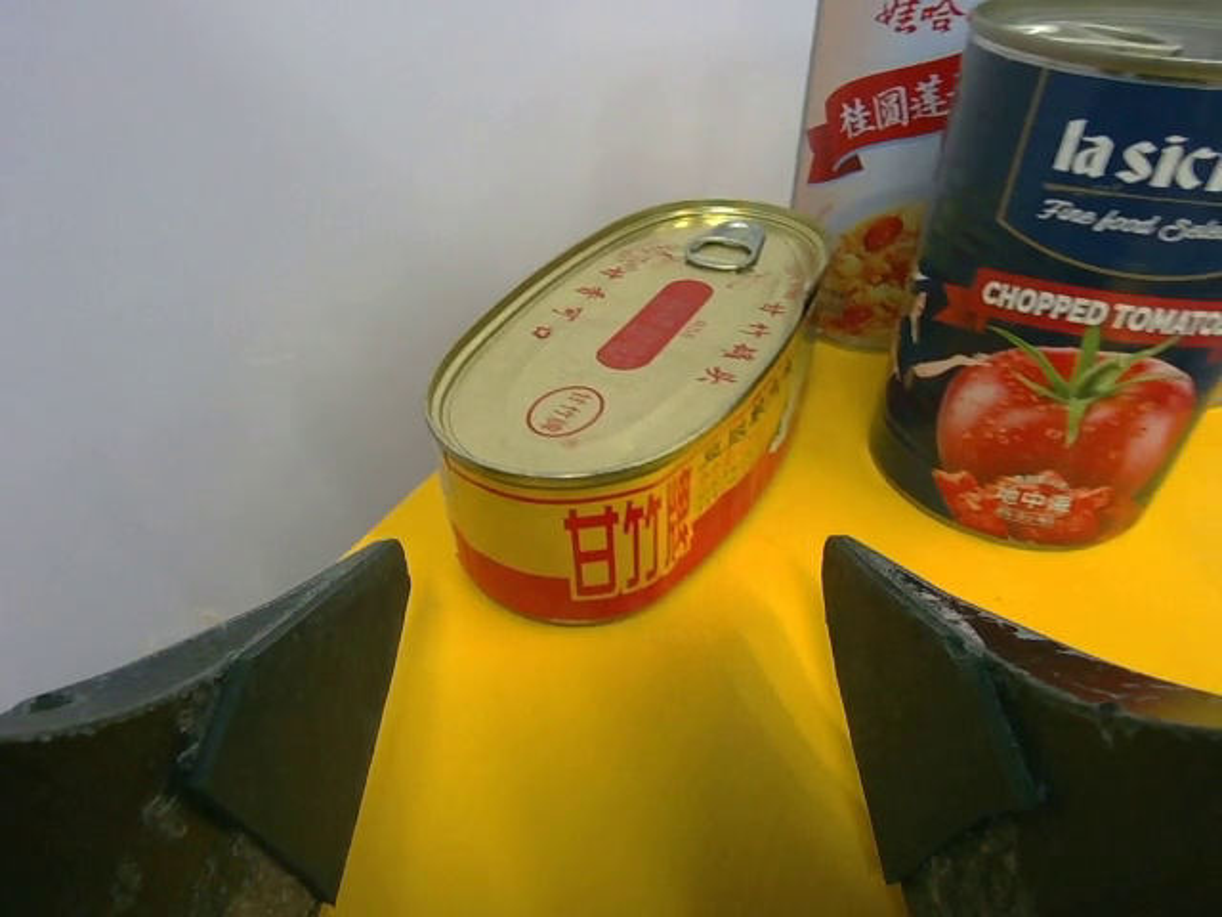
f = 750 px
(1) How wide does the hand have to open to take the oval tin at pixel (613, 409)?
A) 16.3 cm
B) 8.2 cm
Solution: B
(2) What's the range from the camera to the dark can at pixel (1058, 344)?
A) 9.8 cm
B) 15.0 cm
C) 6.4 cm
Solution: B
(3) I'd like to know the distance between the dark can at pixel (1058, 344) and the oval tin at pixel (613, 409).
A) 19.2 cm
B) 9.1 cm
Solution: B
(4) From this vantage point, how far off is the oval tin at pixel (613, 409)?
A) 15.6 cm
B) 34.3 cm
C) 51.0 cm
D) 23.1 cm
Solution: A
